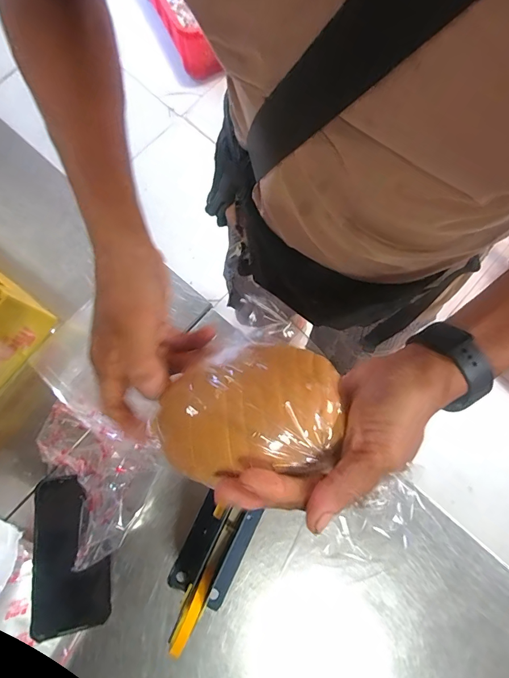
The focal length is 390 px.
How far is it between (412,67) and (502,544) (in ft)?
4.82

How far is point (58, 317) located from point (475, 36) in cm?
51.8

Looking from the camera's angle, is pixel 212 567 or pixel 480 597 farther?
pixel 480 597

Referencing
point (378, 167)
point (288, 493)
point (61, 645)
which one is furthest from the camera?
point (61, 645)

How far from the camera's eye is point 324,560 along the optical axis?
1.530 ft

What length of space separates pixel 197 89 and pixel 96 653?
1.62 meters

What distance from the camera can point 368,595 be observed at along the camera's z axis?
464mm

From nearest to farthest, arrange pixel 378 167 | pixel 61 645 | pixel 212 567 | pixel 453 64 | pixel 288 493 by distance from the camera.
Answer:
pixel 453 64 < pixel 288 493 < pixel 378 167 < pixel 212 567 < pixel 61 645

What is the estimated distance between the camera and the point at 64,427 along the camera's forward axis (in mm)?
494

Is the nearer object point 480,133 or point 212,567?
point 480,133

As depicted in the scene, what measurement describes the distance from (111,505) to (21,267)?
355 millimetres

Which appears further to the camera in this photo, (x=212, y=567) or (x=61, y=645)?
(x=61, y=645)

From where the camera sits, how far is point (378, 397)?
24.3 cm

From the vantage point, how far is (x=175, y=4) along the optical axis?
4.256ft

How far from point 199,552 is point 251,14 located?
0.51m

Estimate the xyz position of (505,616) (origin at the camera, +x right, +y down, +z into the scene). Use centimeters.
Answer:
(29.3, 32.4, 45.6)

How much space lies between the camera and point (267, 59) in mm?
214

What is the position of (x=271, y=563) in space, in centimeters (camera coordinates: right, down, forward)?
(2.0, 27.3, 47.4)

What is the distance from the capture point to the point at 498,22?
6.06 inches

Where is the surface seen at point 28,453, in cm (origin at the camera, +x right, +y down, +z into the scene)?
(-28.4, 14.5, 49.1)

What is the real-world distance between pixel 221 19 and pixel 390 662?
61.8 cm

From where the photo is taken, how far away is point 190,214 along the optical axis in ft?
5.15

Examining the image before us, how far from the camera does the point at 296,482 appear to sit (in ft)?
0.76
